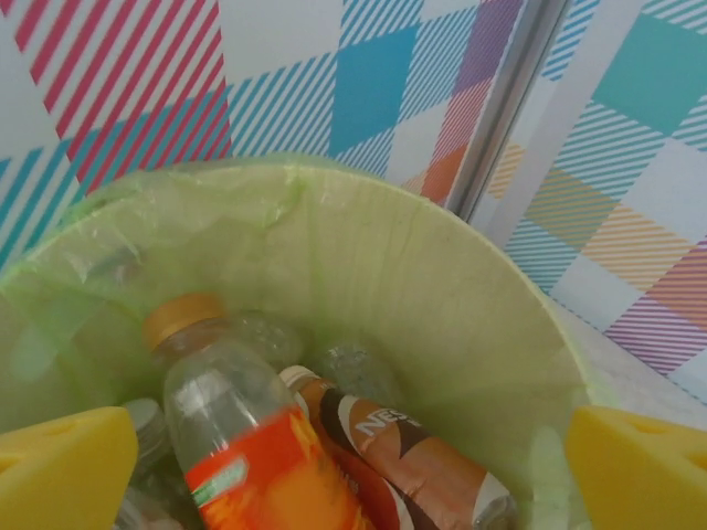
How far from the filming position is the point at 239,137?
0.265 m

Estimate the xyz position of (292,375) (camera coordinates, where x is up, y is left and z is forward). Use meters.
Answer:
(-0.074, 0.037, 0.294)

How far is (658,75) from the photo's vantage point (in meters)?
0.416

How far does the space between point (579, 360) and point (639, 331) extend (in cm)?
46.2

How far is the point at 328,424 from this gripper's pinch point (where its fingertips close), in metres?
0.160

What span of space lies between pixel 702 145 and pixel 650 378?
11.42 inches

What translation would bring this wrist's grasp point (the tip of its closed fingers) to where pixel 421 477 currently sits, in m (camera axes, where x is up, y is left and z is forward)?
(-0.061, -0.033, 0.103)

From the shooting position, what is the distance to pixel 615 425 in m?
0.078

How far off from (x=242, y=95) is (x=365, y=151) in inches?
6.03

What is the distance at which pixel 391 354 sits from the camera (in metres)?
0.339

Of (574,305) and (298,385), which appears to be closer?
(298,385)

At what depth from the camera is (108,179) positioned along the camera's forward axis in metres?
0.218

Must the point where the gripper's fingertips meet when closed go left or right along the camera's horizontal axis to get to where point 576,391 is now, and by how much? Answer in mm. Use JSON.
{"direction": "right", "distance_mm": 98}

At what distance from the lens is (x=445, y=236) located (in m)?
0.252

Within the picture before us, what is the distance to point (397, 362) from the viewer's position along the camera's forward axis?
1.107ft

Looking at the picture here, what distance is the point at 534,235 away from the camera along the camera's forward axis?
23.63 inches

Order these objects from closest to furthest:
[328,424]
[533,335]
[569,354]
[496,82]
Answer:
[569,354] → [533,335] → [328,424] → [496,82]

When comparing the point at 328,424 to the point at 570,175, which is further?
the point at 570,175

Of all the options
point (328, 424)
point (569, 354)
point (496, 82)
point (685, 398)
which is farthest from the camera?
point (685, 398)

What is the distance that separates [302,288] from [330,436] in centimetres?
12.2

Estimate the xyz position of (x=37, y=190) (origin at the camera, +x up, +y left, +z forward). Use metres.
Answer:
(0.035, 0.141, 0.195)

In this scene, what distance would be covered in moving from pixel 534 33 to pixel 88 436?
522mm

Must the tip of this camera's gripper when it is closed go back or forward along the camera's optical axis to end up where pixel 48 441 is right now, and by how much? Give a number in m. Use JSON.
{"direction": "back", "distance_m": 0.019}

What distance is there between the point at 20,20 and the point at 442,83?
0.338 m

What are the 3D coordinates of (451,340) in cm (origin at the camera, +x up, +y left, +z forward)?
(-4.8, -6.8, 28.1)

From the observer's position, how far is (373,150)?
0.391 m

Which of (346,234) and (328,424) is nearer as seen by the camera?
(328,424)
